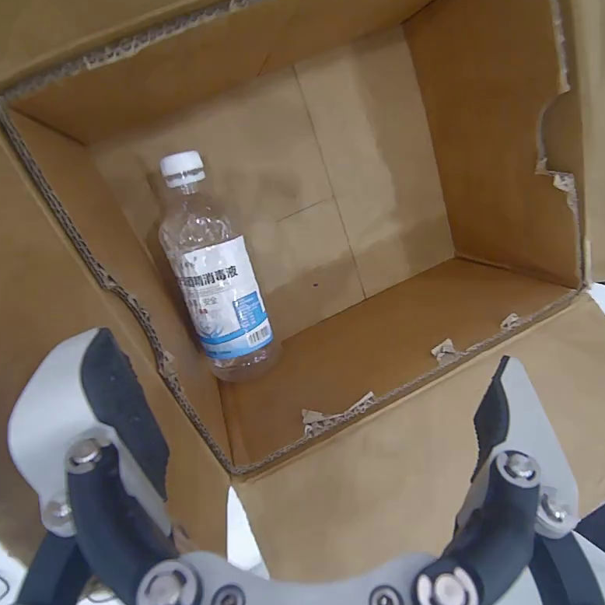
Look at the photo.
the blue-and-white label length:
0.090 m.
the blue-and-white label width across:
0.056 m.
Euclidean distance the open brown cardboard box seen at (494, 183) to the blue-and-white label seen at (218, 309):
0.255 m.
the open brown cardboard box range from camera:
0.311 m.
